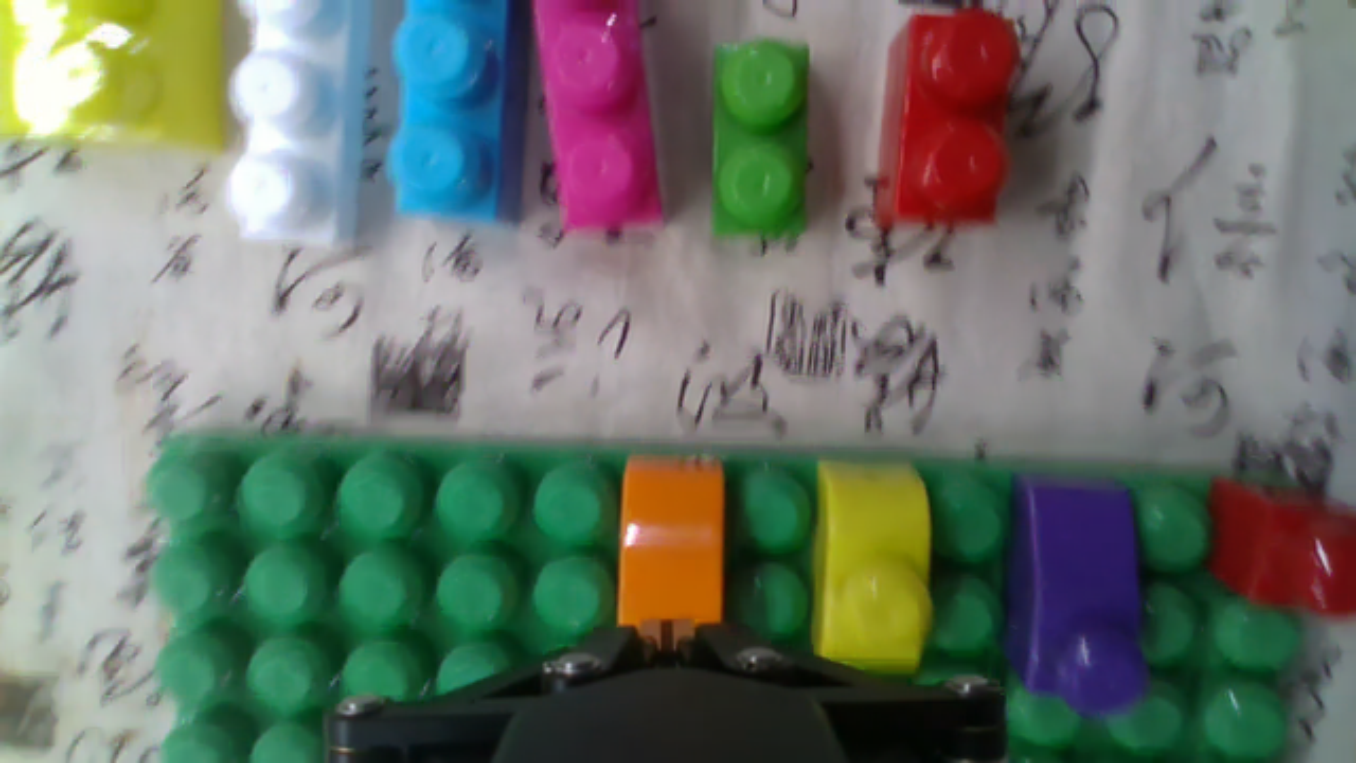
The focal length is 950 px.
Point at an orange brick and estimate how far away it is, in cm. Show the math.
Position in the image: (672, 539)
Edge pixels: (618, 542), (722, 544)
Size in the image = √((722 − 618)² + (544 − 542)²) = 104 px
Physical size ≈ 3.2 cm
Depth = focal length × physical size / size in the image = 950 × 3.2 / 104 = 29.2 cm
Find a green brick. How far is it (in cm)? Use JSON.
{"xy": [757, 130], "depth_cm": 30.2}
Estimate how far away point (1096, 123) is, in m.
0.326
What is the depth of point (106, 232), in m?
0.336
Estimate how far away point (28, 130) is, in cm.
29.6
